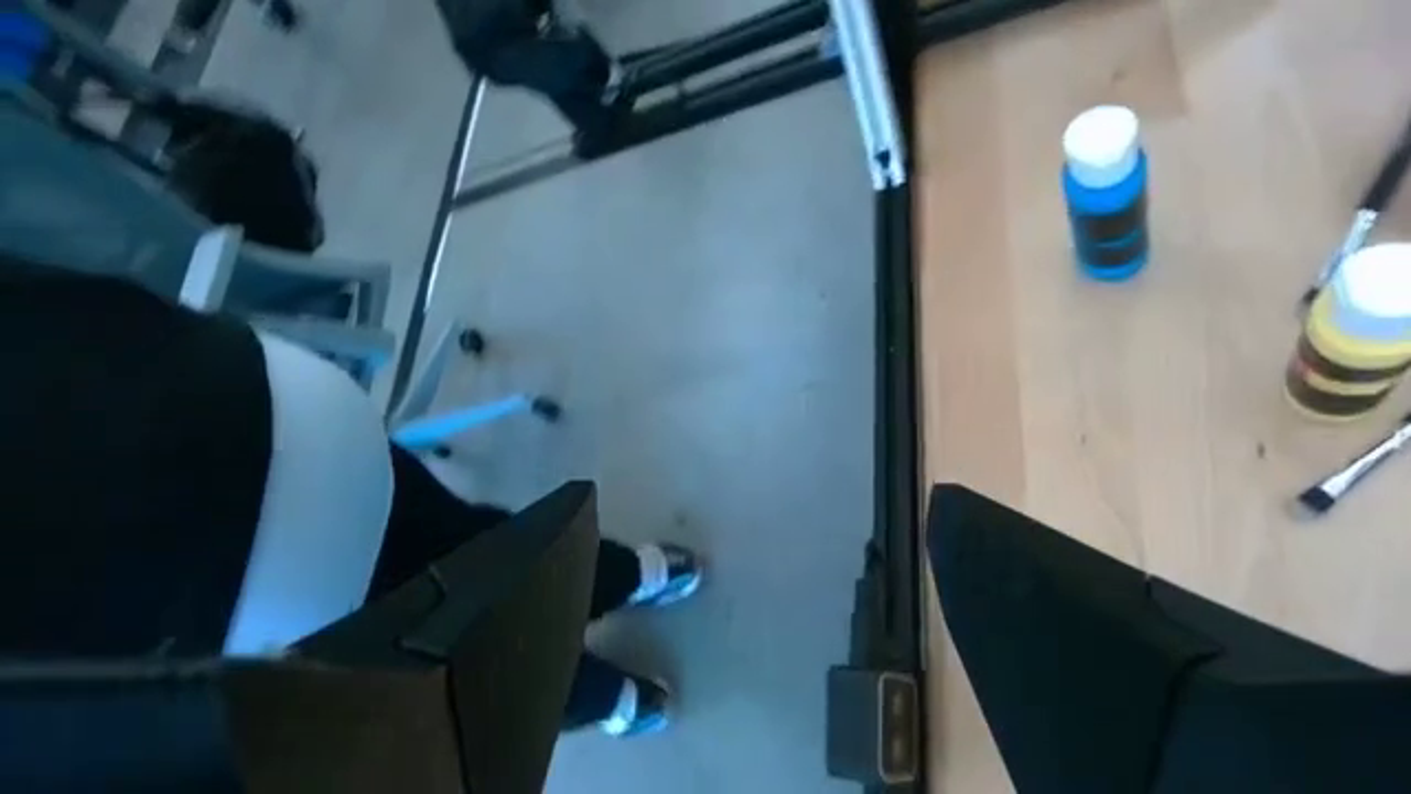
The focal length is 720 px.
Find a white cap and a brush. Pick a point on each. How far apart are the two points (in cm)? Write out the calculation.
White cap: pixel (1105, 131), depth ≈ 29.5 cm
Brush: pixel (1319, 497), depth ≈ 29.2 cm
Difference across the image ≈ 17.4 cm
Depth difference = 29.5 − 29.2 = 0.3 cm
Total distance = √(difference across the image² + depth difference²) = √(17.4² + 0.3²) = 17.4 cm
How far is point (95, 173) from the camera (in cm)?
107.0
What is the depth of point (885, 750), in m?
0.30
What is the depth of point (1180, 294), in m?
0.35
